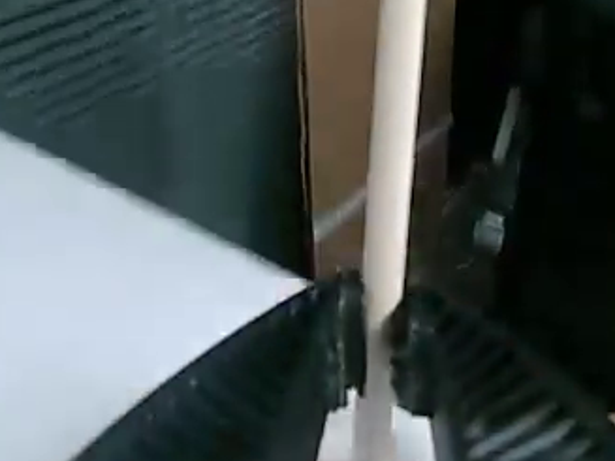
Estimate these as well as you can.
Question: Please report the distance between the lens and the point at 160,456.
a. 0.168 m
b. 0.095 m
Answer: b

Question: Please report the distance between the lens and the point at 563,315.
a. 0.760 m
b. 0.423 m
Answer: a

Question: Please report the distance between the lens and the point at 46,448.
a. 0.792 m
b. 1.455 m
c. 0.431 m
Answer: c

